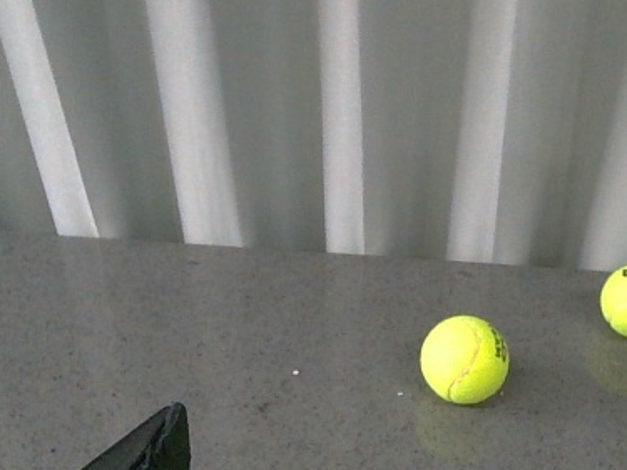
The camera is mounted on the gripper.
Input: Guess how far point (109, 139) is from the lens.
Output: ~72.6 cm
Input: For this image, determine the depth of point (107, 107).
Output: ~71.3 cm
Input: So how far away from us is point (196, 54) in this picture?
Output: ~64.4 cm
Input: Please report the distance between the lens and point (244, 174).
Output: ~71.1 cm
